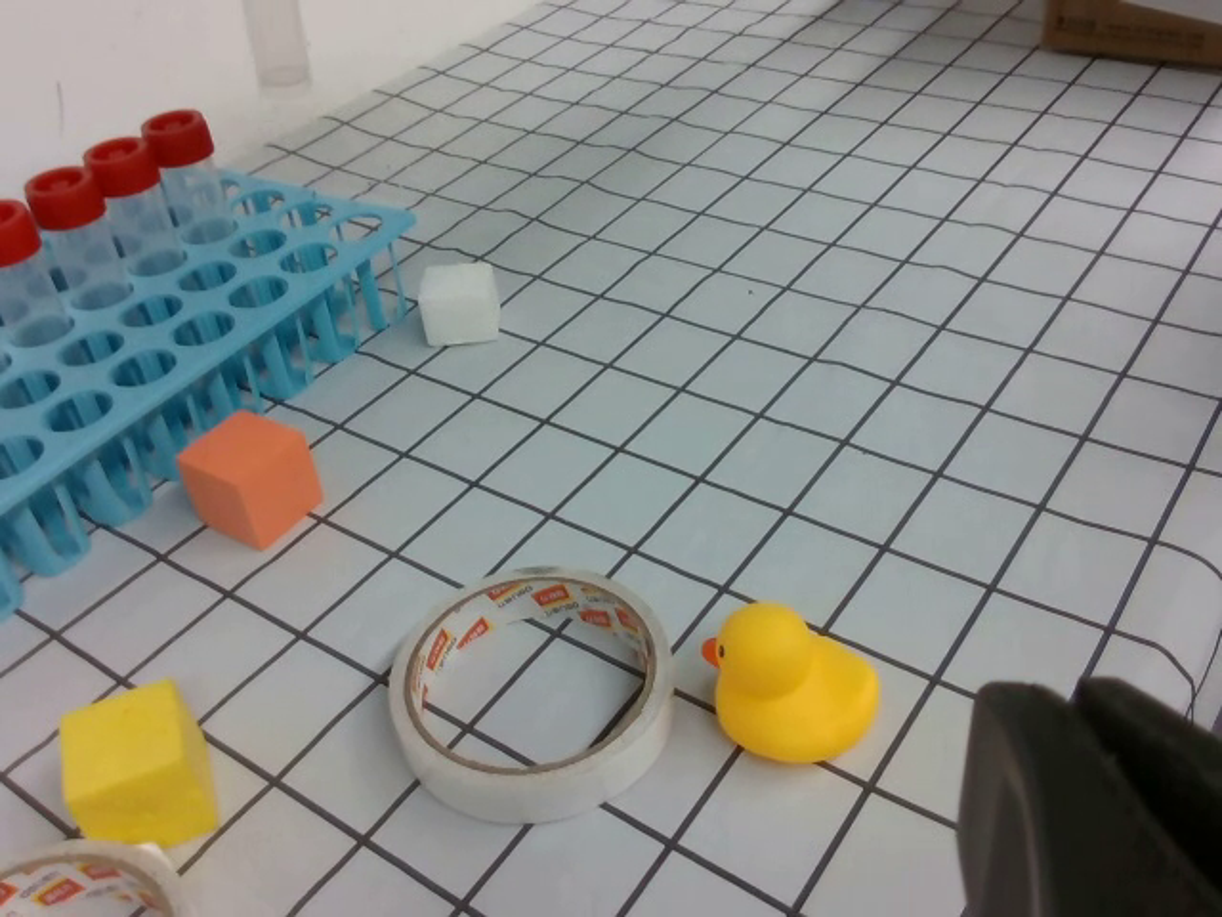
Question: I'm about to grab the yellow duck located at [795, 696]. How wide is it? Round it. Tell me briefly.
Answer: 2 in

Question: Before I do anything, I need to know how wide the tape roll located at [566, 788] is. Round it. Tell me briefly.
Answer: I'd estimate 4 in.

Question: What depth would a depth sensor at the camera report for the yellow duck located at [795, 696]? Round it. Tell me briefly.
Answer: The yellow duck located at [795, 696] sits about 14 in away.

